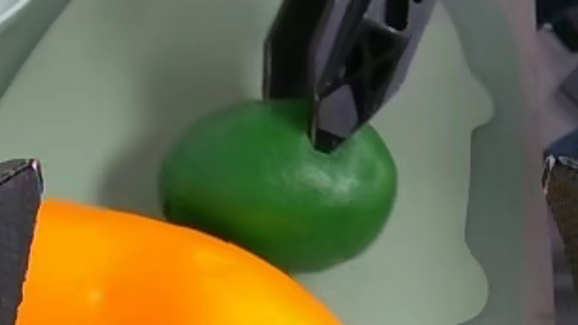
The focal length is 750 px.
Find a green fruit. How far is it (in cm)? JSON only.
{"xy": [248, 180], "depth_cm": 18.4}
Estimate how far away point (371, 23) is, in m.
0.181
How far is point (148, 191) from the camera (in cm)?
21.5
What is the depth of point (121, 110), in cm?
23.2
